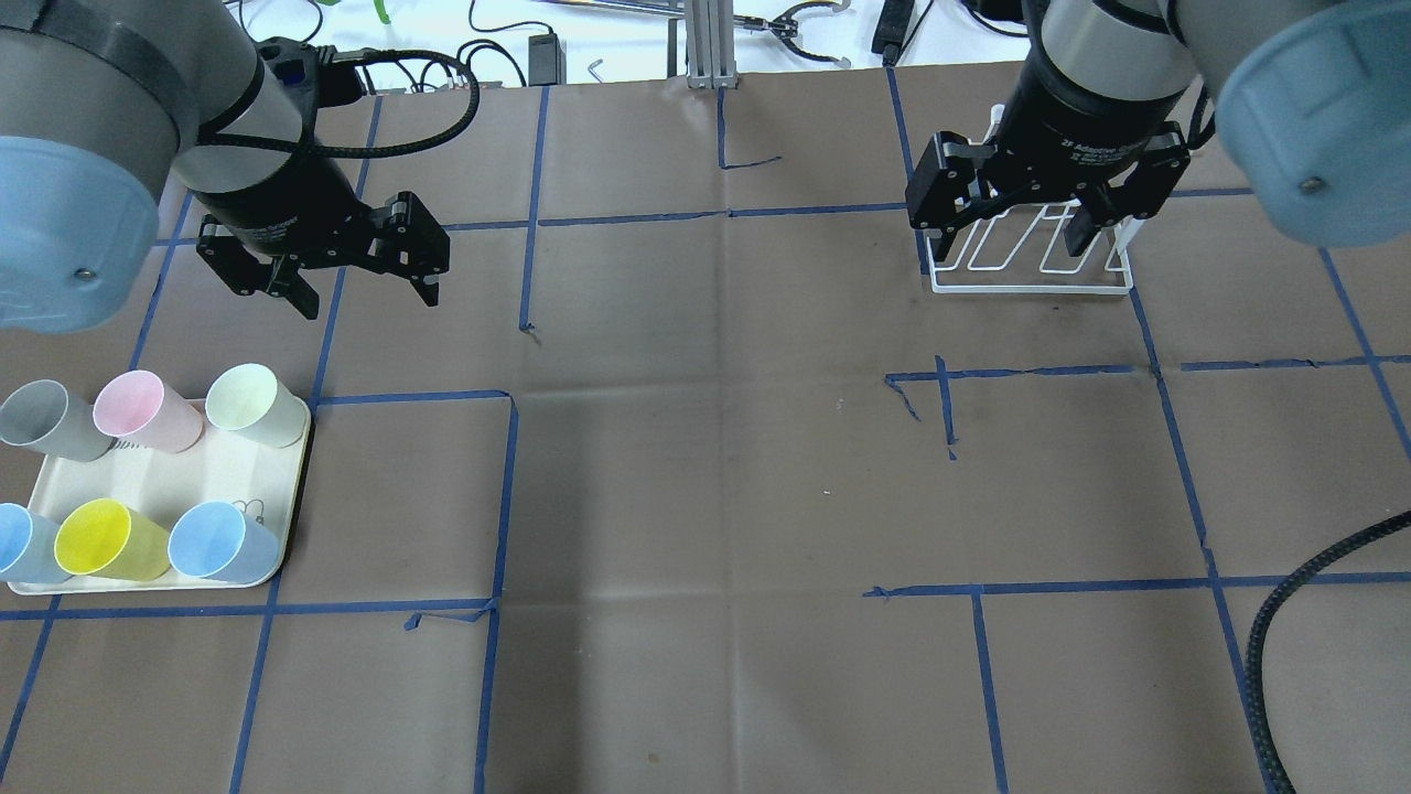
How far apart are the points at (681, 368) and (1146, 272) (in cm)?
56.2
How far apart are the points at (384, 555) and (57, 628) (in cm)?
34.7
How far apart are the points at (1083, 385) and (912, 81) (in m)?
0.481
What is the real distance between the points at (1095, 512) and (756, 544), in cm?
35.4
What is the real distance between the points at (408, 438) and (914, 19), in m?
0.984
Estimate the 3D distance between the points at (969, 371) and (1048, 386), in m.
0.089
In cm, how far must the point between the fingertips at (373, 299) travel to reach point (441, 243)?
8.8
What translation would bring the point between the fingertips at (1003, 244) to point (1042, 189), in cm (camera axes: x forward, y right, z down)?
-8.9, -1.2, -1.4
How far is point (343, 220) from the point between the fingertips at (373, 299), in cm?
12.0
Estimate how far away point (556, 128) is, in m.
1.051
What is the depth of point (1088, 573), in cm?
77.4
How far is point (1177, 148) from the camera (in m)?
0.428
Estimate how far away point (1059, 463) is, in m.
0.825
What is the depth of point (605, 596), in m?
0.796
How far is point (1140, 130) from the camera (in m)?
0.371
